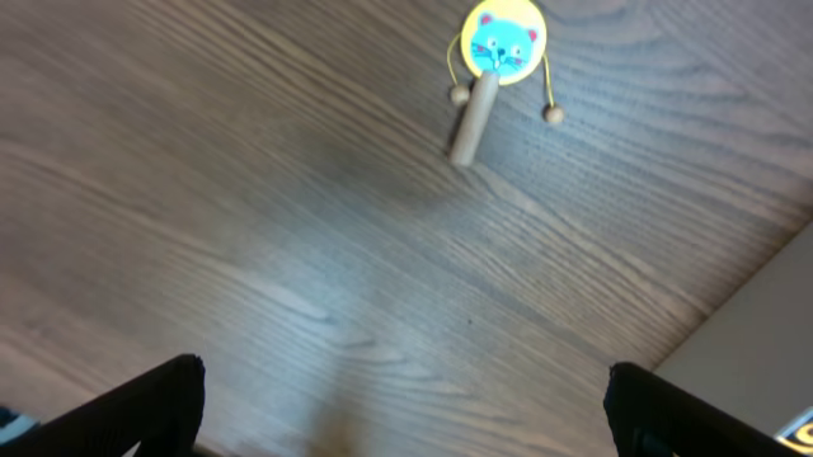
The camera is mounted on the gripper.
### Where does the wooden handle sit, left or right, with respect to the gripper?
right

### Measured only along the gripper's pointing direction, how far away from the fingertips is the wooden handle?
roughly 18.5 cm

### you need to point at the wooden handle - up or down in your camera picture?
up

